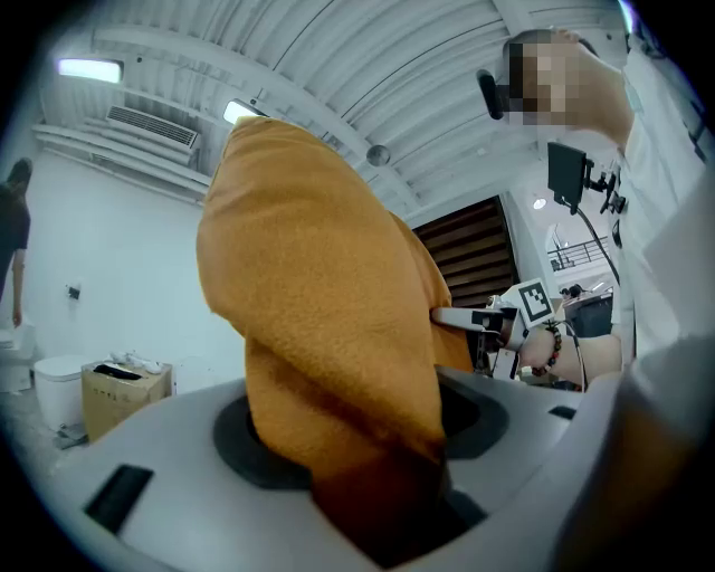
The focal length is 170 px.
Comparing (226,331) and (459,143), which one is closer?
(459,143)

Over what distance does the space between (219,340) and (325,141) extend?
7.800ft

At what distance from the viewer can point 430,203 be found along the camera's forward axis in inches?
74.78

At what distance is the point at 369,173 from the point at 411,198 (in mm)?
569

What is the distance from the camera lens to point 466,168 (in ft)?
4.993

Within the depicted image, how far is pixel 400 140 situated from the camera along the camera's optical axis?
1347 millimetres

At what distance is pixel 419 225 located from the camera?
2201mm

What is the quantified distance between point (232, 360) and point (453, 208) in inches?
125.28

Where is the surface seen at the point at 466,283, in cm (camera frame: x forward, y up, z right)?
(268.2, 0.9, 189.2)

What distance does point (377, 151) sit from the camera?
45.57 inches

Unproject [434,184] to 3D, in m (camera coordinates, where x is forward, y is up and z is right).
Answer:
(1.817, 1.225, 0.930)

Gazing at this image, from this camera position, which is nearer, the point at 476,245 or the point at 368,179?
the point at 368,179

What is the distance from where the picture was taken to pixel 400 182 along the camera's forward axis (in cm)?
170.6

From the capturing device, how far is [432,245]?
2.458 m

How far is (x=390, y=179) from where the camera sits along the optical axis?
159.3 centimetres

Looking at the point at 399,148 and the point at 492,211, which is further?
the point at 492,211

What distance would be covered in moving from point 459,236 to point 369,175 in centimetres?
149.2

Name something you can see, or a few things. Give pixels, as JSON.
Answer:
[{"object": "pillow", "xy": [335, 369]}, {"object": "cardboard box", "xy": [117, 385]}]
